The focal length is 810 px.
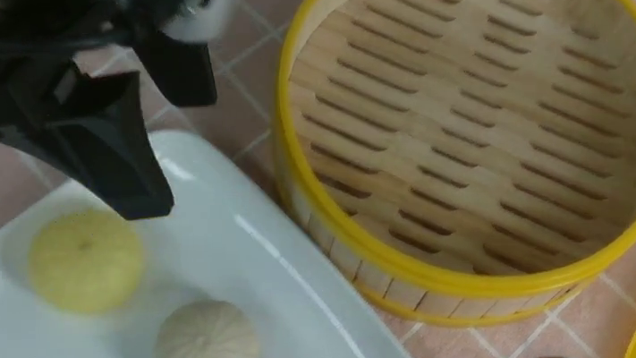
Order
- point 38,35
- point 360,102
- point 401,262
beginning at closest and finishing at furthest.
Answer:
1. point 38,35
2. point 401,262
3. point 360,102

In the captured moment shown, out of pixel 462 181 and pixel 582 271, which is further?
pixel 462 181

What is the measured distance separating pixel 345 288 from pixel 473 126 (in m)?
0.126

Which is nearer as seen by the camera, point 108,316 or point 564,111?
point 108,316

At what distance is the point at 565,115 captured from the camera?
0.485 metres

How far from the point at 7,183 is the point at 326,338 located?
0.667 feet

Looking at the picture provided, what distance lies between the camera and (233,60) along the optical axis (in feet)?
1.698

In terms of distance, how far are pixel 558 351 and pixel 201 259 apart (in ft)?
0.678

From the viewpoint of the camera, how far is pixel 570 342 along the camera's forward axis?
450 mm

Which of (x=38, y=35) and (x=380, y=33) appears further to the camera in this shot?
(x=380, y=33)

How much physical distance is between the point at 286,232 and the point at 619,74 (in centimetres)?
22.3

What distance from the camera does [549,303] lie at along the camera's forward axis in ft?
1.441

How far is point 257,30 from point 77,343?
223 millimetres

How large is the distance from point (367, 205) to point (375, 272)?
0.052 metres

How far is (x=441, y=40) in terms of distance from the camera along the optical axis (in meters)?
0.500

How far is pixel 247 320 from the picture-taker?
41.7 cm

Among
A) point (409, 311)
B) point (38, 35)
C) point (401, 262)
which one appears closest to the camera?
point (38, 35)

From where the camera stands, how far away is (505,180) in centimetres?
46.2

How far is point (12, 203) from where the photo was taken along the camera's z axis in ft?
1.537

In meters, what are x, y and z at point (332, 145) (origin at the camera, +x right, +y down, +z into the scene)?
(0.008, -0.019, 0.463)

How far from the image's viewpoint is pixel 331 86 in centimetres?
48.0

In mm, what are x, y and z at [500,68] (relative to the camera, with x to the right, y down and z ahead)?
(112, -68, 495)

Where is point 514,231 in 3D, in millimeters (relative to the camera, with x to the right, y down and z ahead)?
(110, 29, 447)
